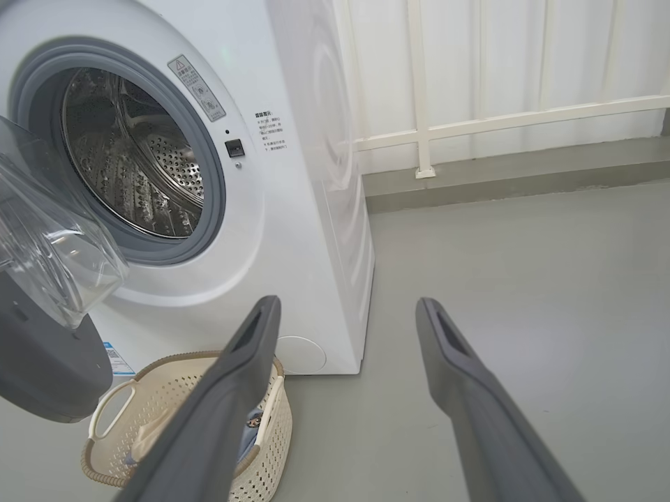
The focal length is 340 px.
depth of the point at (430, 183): 1165 mm
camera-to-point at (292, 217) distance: 465 mm
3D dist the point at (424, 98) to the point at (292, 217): 818 mm
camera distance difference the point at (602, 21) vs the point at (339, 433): 354 mm
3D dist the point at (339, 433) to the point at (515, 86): 1083 mm
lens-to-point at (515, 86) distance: 1043 mm
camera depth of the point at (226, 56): 371 mm
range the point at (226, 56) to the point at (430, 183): 907 mm
